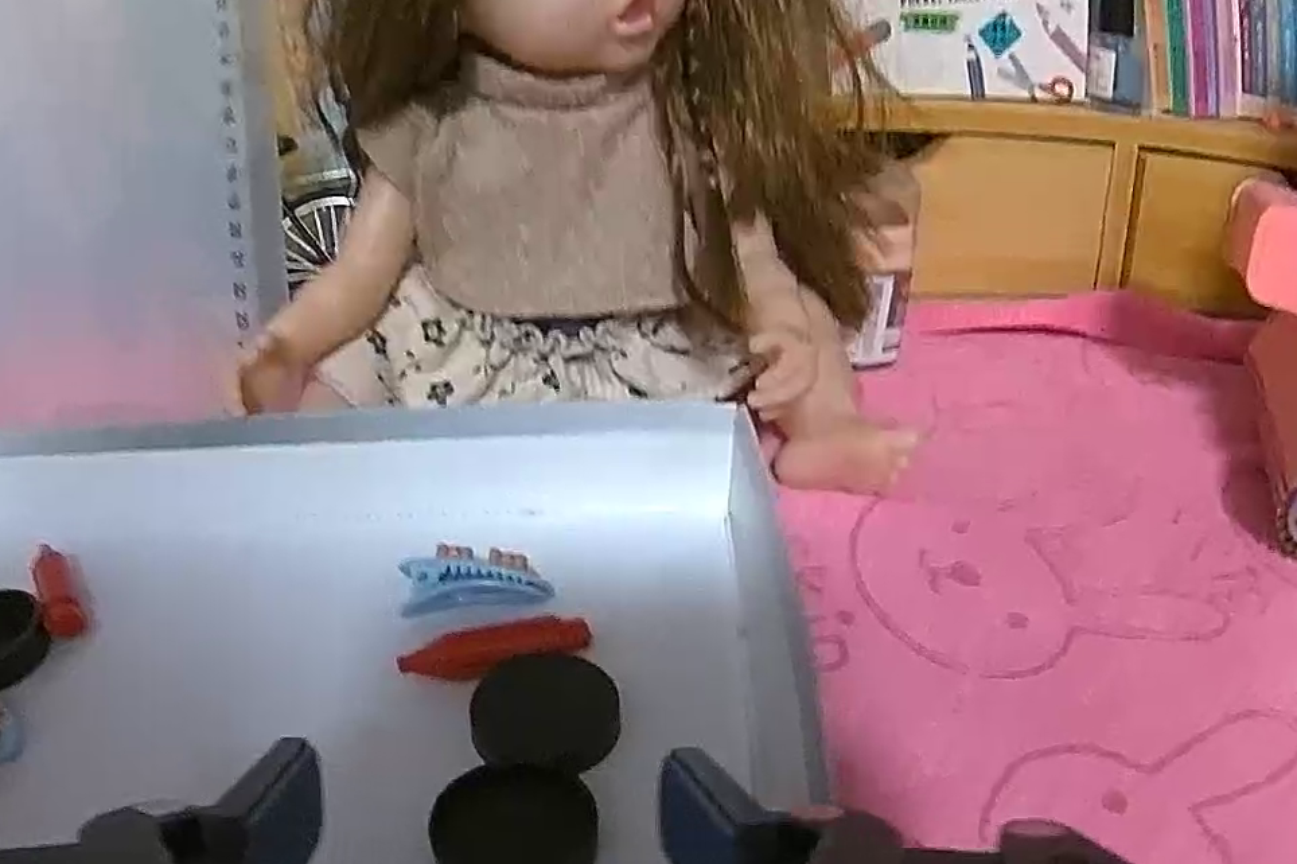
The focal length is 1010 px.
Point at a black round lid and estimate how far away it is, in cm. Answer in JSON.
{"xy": [514, 839], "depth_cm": 19.1}
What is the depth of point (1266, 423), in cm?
26.1
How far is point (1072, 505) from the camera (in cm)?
27.1
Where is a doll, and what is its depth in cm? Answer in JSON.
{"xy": [575, 37], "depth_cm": 25.8}
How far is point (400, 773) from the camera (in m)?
0.211
